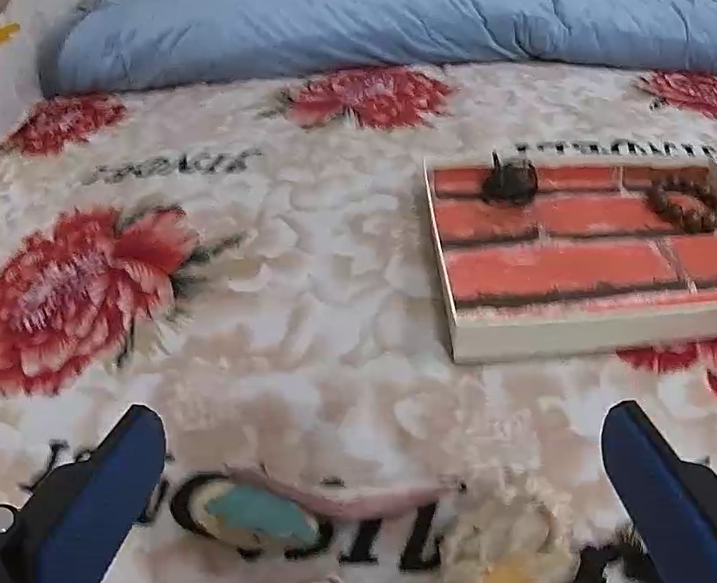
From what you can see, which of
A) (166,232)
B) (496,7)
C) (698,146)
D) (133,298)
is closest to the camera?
(133,298)

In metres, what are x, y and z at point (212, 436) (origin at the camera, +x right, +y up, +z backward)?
(-0.090, -0.090, -0.314)

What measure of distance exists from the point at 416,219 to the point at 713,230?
292 mm

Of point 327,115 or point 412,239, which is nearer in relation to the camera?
point 412,239

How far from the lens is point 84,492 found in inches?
3.13

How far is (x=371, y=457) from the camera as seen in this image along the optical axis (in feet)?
0.973

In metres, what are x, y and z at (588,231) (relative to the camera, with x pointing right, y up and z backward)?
(0.204, 0.052, -0.441)

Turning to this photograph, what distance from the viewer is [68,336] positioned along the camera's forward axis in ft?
1.295

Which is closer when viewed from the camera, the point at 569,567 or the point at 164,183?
the point at 569,567

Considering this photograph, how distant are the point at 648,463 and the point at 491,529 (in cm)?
17.5

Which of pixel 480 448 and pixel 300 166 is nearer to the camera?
pixel 480 448

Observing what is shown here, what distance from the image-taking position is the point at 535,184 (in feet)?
1.544

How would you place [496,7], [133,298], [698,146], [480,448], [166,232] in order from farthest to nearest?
[496,7], [698,146], [166,232], [133,298], [480,448]

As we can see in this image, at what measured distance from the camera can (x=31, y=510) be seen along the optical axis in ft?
0.237

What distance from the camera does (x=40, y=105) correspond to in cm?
89.3

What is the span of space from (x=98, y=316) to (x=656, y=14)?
38.73 inches

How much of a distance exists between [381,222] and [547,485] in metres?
0.283

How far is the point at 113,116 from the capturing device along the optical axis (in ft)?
2.823

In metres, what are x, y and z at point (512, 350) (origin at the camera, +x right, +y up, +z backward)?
(0.099, -0.039, -0.334)

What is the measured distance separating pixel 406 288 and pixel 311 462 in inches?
6.31

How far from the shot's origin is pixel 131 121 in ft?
2.708

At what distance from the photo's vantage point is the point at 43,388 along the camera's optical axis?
1.160 ft

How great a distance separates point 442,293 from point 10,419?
34.0cm
